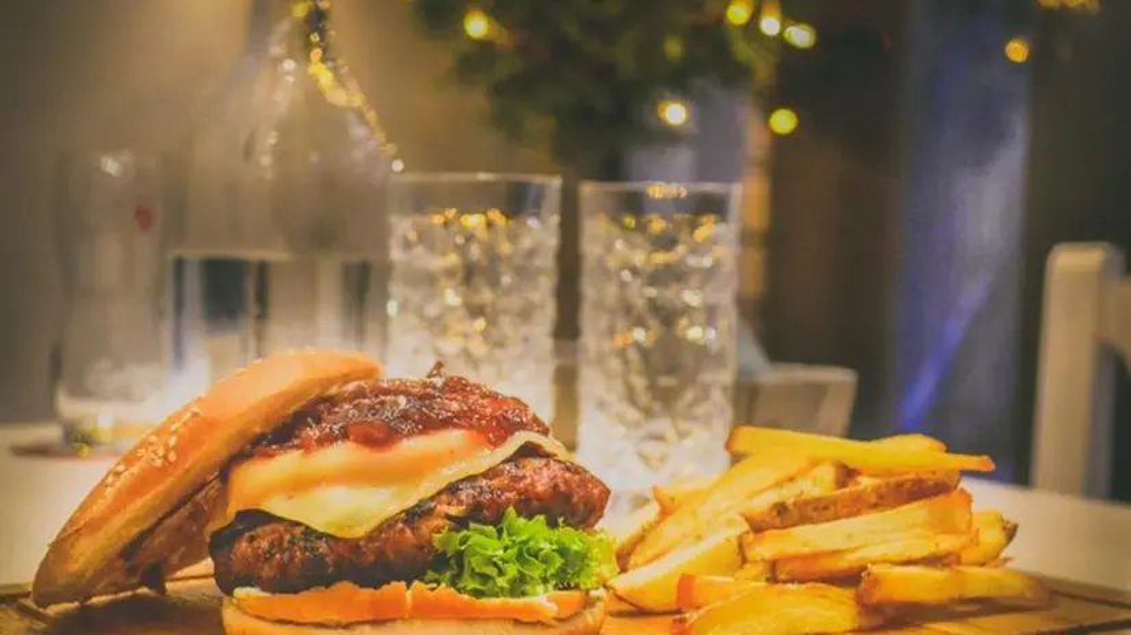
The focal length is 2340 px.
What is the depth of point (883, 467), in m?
0.723
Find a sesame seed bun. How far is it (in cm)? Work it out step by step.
Location: (180, 478)
Edges: (37, 604), (352, 352)
Apparent size = sqrt((352 - 37)^2 + (604 - 352)^2) = 403 px
Real size ≈ 11.4 cm
Depth = focal length * real size / apparent size = 2340 * 11.4 / 403 = 66.2 cm
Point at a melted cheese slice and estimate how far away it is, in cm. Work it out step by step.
Location: (364, 479)
Edges: (211, 523), (562, 446)
Apparent size = sqrt((562 - 211)^2 + (523 - 446)^2) = 359 px
Real size ≈ 10.0 cm
Depth = focal length * real size / apparent size = 2340 * 10.0 / 359 = 65.2 cm
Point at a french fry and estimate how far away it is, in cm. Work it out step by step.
Location: (850, 452)
Edges: (730, 438), (993, 468)
Apparent size = sqrt((993 - 730)^2 + (468 - 438)^2) = 265 px
Real size ≈ 8.2 cm
Depth = focal length * real size / apparent size = 2340 * 8.2 / 265 = 72.4 cm
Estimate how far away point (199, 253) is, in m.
0.973
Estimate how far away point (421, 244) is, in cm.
91.3
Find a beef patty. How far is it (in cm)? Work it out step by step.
Location: (401, 533)
Edges: (215, 574), (601, 483)
Apparent size = sqrt((601 - 215)^2 + (574 - 483)^2) = 397 px
Real size ≈ 11.0 cm
Depth = focal length * real size / apparent size = 2340 * 11.0 / 397 = 64.8 cm
